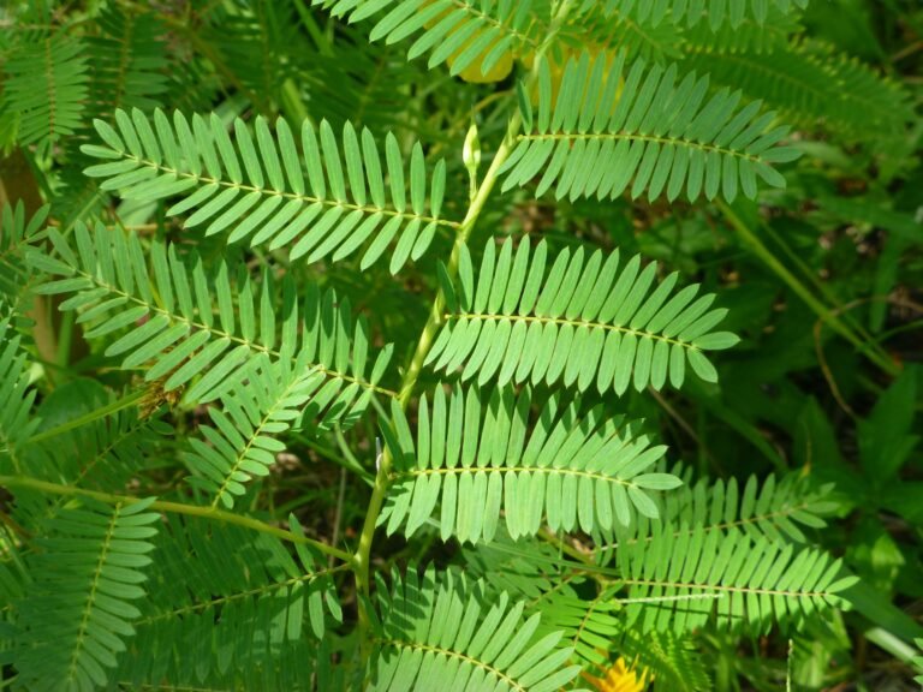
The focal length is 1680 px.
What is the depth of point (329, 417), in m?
0.280
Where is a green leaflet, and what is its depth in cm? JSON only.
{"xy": [274, 182], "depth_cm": 28.2}
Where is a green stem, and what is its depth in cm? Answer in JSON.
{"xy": [804, 292], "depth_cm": 40.2}
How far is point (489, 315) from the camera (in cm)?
28.1
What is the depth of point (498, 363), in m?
0.277
